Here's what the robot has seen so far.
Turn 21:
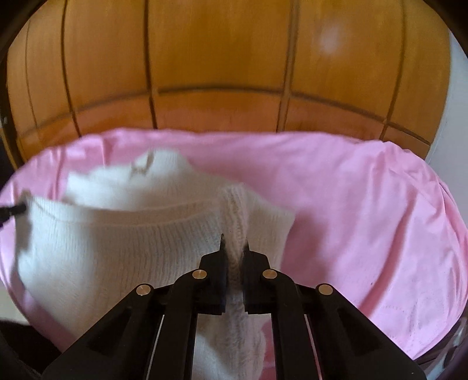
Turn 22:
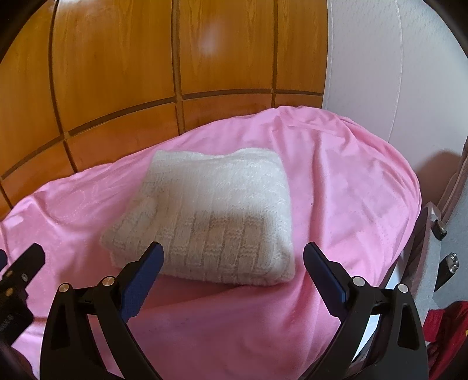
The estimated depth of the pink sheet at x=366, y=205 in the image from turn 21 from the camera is 29.9 cm.
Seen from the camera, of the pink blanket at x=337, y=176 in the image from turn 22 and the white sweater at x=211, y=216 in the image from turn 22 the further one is the pink blanket.
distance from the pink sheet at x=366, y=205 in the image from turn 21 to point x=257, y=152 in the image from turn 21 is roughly 27.1 cm
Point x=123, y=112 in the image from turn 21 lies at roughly 45.8 cm from the camera.
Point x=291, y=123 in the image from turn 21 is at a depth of 47.3 cm.
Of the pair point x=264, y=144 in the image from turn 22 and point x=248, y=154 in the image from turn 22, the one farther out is point x=264, y=144 in the image from turn 22.
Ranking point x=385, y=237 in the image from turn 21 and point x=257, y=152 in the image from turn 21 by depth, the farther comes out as point x=257, y=152 in the image from turn 21.
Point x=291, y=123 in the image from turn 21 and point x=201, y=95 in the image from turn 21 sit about 26.7 cm from each other.
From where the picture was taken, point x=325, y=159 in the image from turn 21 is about 38.9 cm away.
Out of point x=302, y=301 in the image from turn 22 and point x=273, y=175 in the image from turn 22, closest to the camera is point x=302, y=301 in the image from turn 22.
